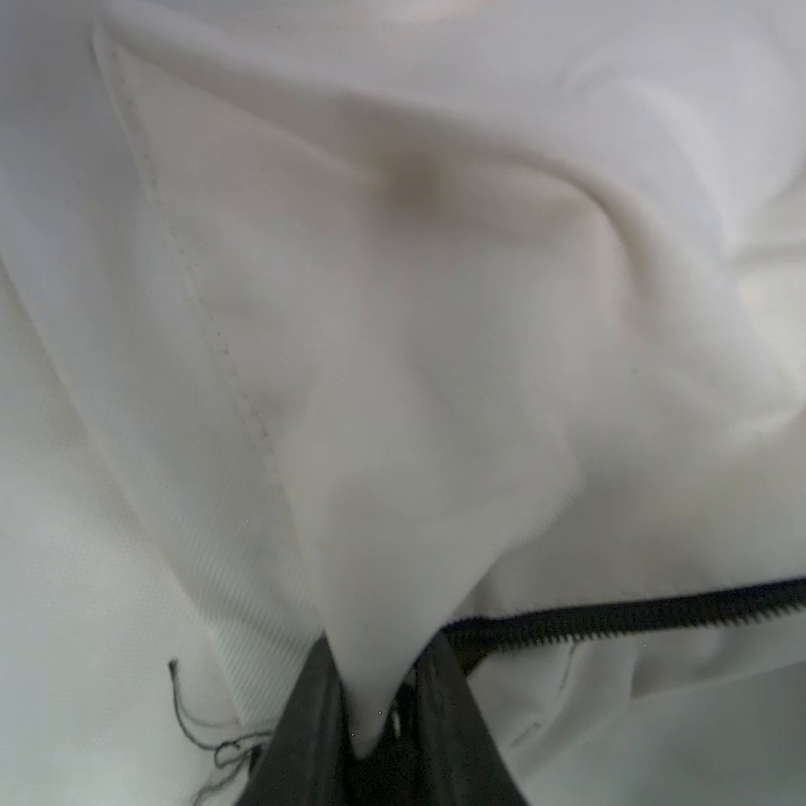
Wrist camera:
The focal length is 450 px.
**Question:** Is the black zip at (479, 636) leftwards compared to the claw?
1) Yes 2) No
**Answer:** 2

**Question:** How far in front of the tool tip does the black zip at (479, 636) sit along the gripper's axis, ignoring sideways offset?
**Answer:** 0.8 centimetres

